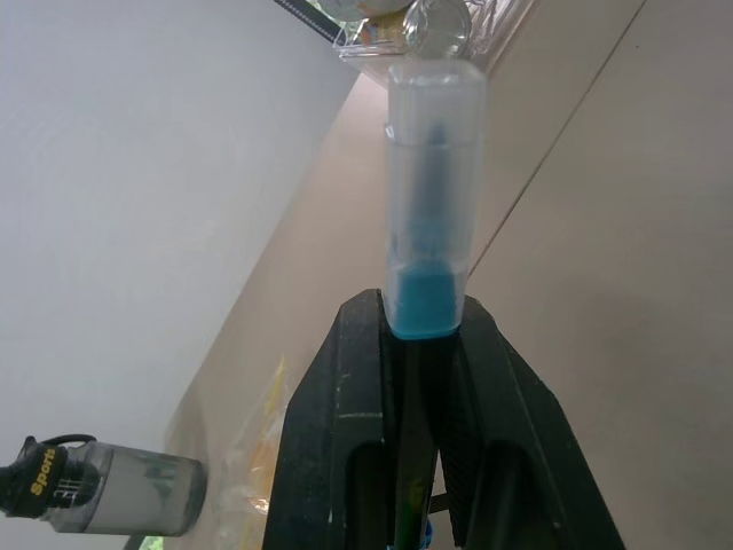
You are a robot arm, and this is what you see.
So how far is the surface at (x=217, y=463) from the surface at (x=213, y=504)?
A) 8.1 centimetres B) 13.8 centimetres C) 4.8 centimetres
C)
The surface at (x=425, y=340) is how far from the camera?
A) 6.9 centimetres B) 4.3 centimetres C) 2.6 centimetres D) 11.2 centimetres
A)
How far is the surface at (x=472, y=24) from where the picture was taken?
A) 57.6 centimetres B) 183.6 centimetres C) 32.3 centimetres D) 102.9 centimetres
C)
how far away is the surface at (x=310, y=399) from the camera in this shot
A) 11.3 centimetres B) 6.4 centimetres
B)
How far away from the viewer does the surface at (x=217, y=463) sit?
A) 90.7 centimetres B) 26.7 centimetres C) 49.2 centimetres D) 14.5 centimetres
C)
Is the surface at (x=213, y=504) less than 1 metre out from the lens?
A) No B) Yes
B)
